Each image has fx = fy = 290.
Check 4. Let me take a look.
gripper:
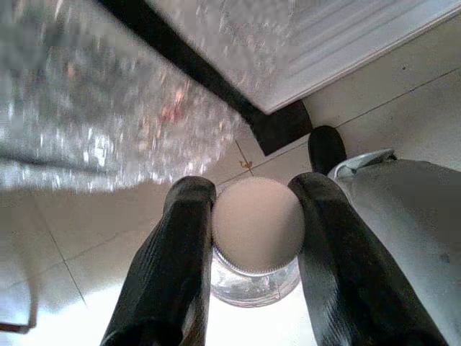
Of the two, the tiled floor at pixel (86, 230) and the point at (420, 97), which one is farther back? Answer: the tiled floor at pixel (86, 230)
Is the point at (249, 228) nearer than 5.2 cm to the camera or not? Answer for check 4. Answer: nope
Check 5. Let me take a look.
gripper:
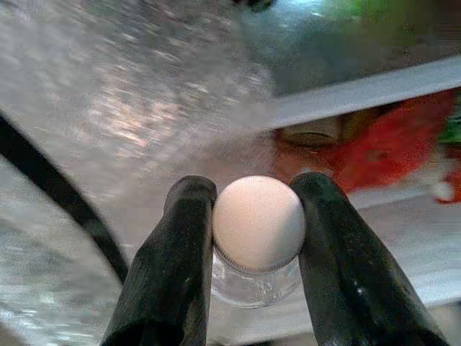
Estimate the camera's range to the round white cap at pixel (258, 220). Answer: 8.3 cm
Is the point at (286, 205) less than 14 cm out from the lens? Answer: yep
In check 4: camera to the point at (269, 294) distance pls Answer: 9.6 cm
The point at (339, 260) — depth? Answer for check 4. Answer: 6.1 cm
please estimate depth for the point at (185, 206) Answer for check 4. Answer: 7.8 cm
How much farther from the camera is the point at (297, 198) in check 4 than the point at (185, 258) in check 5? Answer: 2.6 cm
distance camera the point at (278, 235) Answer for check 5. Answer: 8.1 cm
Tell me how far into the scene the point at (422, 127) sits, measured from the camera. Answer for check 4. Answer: 53.7 cm
